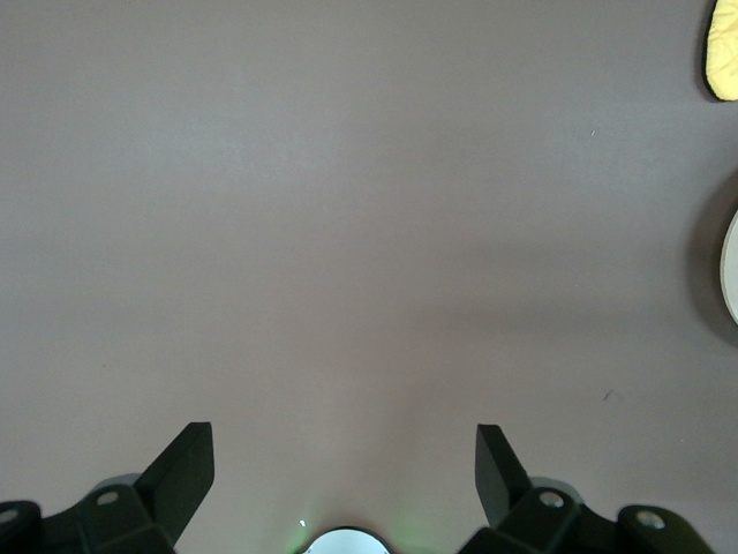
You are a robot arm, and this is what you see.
Operator: Depth to the surface at [712, 504], please.
(A) 68.8 centimeters
(B) 40.6 centimeters
Robot: (A)
Operator: distance camera the surface at [337, 294]
(A) 64.0 centimeters
(B) 39.3 centimeters
Robot: (A)
Operator: distance the surface at [436, 375] and the surface at [460, 193]
(A) 54.7 centimeters
(B) 12.8 centimeters
(C) 26.5 centimeters
Robot: (C)
Operator: From where the camera stands, is the surface at [356, 35] or the surface at [436, 375] closer?
(A) the surface at [356, 35]
(B) the surface at [436, 375]
Robot: (A)
Operator: What distance is there between the surface at [337, 294] and the surface at [356, 35]?
(A) 68.8 centimeters
(B) 137.9 centimeters
(C) 34.4 centimeters
Robot: (C)
Operator: Using depth, how far is the surface at [702, 97] from the surface at [712, 504]?
(A) 60.3 centimeters
(B) 126.7 centimeters
(C) 28.7 centimeters
(D) 266.1 centimeters
Robot: (A)
